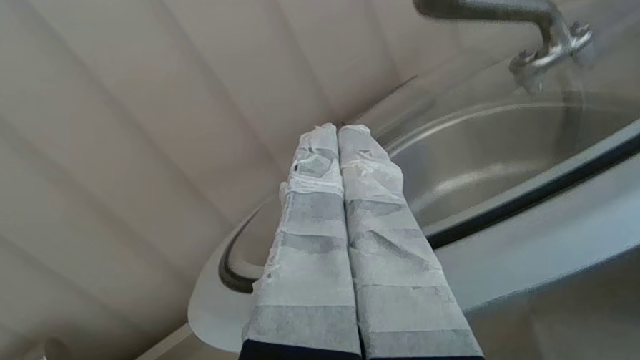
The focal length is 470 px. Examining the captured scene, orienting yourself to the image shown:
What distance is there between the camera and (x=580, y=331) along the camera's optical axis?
1.179 feet

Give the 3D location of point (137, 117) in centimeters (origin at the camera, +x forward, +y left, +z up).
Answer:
(37.8, 15.1, 5.2)

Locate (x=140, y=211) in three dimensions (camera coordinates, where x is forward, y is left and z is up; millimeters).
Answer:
(428, 168, -29)

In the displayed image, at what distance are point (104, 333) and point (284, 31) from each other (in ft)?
1.187

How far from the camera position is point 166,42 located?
1.166ft

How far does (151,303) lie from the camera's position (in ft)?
1.612

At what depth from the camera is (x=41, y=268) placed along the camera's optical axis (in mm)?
415

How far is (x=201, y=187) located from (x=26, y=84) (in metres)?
0.171

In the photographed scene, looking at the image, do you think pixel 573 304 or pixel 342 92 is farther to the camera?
pixel 342 92

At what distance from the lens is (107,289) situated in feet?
1.502

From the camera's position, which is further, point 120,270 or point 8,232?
point 120,270

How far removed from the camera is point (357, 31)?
425 millimetres

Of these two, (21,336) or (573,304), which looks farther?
(21,336)

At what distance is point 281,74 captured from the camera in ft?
1.361

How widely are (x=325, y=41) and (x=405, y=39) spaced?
0.287 feet

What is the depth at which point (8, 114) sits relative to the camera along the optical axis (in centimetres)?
33.3

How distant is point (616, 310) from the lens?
359 millimetres

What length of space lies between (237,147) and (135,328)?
236mm

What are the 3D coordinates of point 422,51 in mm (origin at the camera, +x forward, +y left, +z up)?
(469, -103, 129)

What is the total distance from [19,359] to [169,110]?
0.269 meters

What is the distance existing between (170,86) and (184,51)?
0.031m
